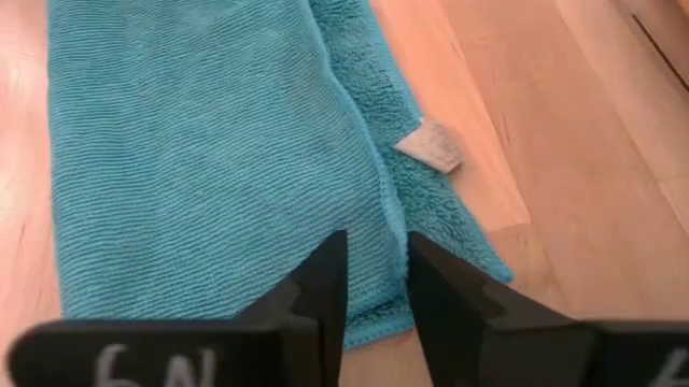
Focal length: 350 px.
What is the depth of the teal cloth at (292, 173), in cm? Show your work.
Actual size ~ 15.1 cm
Edge pixels: (53, 173), (437, 173)
Size in pixels = 437 - 53 = 384 px
Depth = focal length * actual size / size in pixels = 350 * 15.1 / 384 = 13.8 cm
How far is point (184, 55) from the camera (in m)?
0.16
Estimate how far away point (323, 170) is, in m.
0.13
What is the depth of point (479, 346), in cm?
6.1
